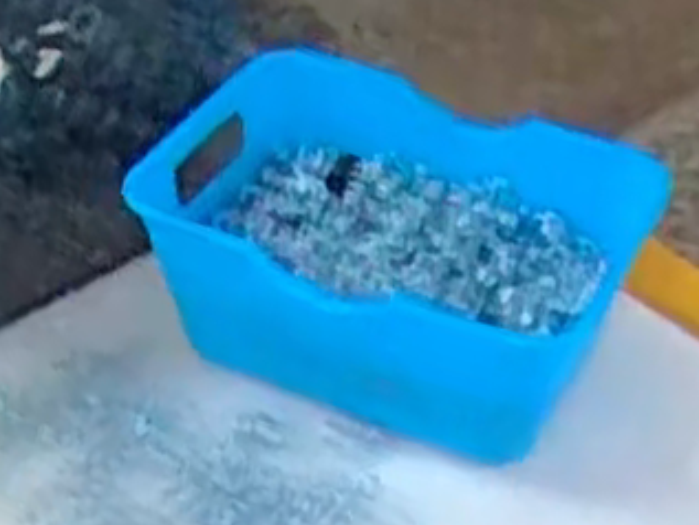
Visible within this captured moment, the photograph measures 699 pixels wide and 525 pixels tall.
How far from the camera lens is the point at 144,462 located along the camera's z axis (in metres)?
0.468

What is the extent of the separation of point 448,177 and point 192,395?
114 millimetres

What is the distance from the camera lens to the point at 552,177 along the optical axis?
0.509 meters

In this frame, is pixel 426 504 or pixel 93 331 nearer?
pixel 426 504

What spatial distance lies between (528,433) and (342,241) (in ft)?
0.287

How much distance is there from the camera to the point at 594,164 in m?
0.502

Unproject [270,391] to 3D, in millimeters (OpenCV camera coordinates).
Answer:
(-25, 41, 495)

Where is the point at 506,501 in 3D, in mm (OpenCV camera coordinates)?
(47, 72, 472)

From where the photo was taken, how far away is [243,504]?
18.13 inches

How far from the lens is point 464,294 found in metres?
0.491

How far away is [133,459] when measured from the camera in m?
0.470

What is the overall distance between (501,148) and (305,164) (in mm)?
67

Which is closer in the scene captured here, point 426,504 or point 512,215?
point 426,504

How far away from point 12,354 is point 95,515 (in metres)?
0.073

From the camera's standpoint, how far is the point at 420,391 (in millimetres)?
468

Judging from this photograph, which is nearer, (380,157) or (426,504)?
(426,504)

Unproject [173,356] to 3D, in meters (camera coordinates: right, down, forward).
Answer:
(-0.056, 0.030, 0.502)

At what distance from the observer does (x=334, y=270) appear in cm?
49.4

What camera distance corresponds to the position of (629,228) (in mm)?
494

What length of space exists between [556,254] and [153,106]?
0.143 metres

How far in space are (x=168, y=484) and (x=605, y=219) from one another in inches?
6.34
